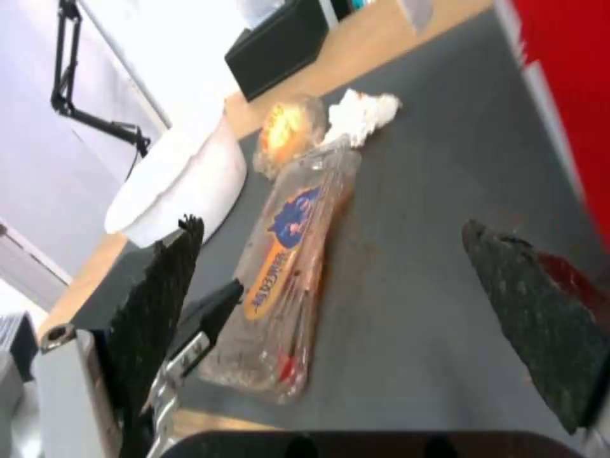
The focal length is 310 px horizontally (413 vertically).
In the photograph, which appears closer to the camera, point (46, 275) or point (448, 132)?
point (448, 132)

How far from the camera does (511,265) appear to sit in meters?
0.093

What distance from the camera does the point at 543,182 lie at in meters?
0.218

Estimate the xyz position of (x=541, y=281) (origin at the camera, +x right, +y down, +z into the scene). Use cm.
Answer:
(6.3, 1.1, 8.2)

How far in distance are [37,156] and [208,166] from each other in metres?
1.003

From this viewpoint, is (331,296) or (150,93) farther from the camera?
(150,93)

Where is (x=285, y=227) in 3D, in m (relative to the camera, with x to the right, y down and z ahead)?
(-0.020, -0.001, 0.297)

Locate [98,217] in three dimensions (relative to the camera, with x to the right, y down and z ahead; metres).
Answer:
(-0.794, -0.030, 1.164)

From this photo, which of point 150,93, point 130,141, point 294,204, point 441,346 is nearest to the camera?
point 441,346

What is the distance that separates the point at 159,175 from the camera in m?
0.562

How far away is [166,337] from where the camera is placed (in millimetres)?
92

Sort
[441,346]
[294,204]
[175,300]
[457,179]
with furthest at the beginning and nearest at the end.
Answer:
1. [294,204]
2. [457,179]
3. [441,346]
4. [175,300]

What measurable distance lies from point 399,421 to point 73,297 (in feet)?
2.420

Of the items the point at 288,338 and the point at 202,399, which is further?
the point at 202,399

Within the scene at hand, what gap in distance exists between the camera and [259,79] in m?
0.712

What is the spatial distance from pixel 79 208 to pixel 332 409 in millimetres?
1244

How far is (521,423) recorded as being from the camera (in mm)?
156

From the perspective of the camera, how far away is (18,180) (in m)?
0.985

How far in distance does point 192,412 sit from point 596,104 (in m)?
0.325

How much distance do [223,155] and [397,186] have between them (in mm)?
259

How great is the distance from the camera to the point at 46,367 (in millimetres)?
61

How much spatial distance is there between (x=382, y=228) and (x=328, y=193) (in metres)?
0.056

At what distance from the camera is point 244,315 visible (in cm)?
26.1
